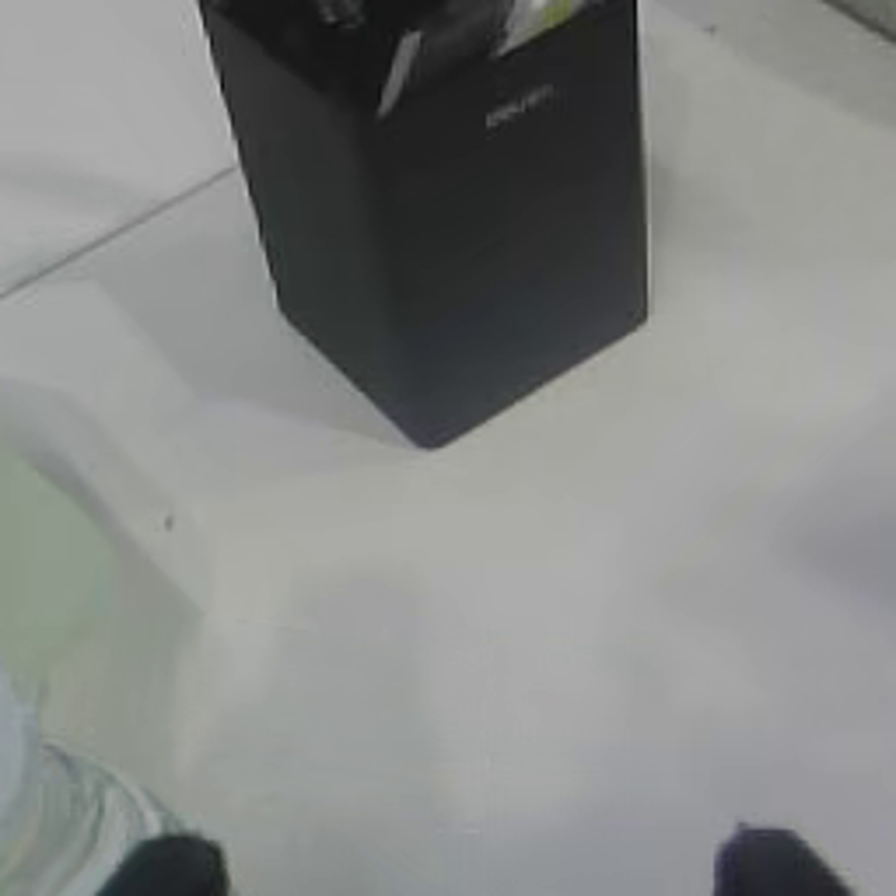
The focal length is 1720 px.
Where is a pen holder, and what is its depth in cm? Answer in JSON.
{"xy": [456, 243], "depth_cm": 39.3}
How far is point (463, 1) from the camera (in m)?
0.332
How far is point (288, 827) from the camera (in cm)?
36.9
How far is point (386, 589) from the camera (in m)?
0.409
